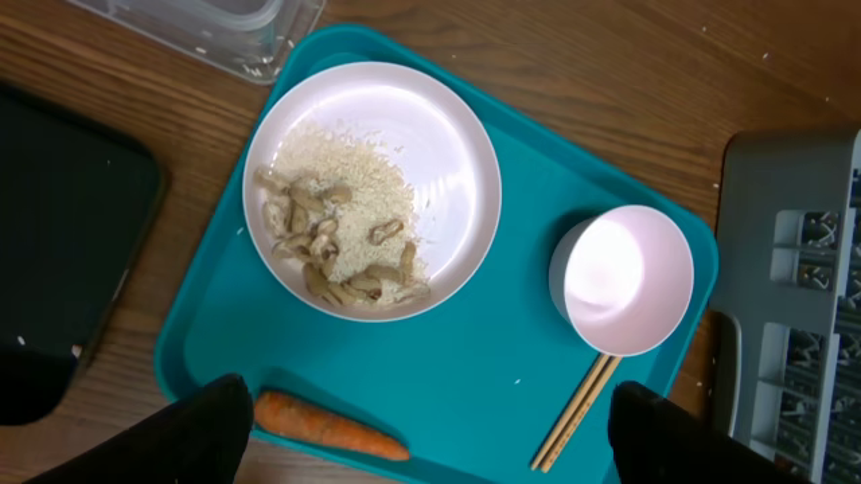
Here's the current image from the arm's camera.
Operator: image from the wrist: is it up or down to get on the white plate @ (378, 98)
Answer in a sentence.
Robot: Shift up, then it points at the white plate @ (378, 98).
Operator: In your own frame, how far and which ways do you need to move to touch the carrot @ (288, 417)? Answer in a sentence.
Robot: The fingertips need to go 10.0 cm left, 17.1 cm down and 14.9 cm forward.
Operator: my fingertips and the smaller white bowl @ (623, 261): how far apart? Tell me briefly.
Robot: 33.8 cm away.
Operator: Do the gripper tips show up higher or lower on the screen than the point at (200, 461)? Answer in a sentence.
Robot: In the camera image, the gripper tips appear higher than the point at (200, 461).
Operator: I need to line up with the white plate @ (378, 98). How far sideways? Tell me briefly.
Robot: Roughly 3.9 cm left for the white plate @ (378, 98).
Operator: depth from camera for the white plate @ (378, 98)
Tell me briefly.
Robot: About 32.1 cm.
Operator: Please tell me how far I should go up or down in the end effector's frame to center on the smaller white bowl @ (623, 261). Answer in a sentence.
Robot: The up/down offset of the smaller white bowl @ (623, 261) from the tool axis, in the tool frame, is 11.2 cm down.
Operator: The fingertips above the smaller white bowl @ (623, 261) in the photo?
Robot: No.
